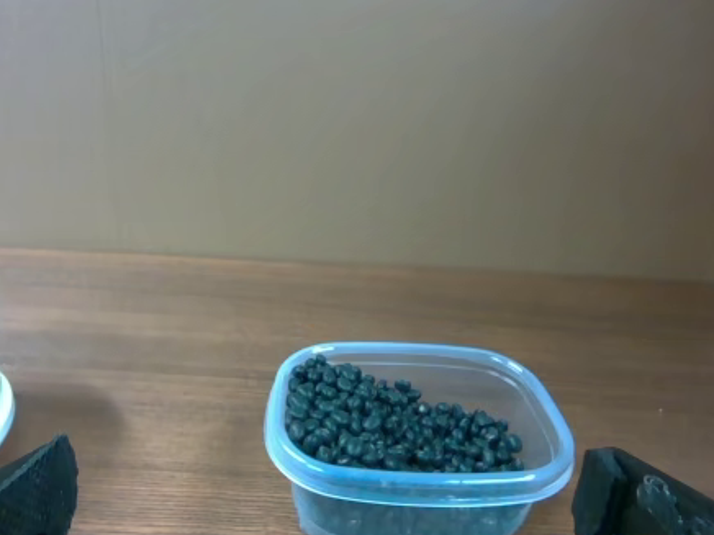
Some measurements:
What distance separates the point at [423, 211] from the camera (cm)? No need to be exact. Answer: I'd say 62 centimetres.
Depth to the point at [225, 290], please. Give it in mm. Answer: Approximately 554 millimetres.
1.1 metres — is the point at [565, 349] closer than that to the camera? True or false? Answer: true
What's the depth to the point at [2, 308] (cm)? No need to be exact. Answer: Close to 48 centimetres.
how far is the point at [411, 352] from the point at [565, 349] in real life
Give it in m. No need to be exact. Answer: It comes to 0.23 metres.
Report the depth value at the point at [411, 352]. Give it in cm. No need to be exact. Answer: About 34 centimetres.
